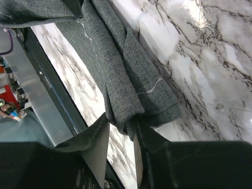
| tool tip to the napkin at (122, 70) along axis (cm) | 2.1 |
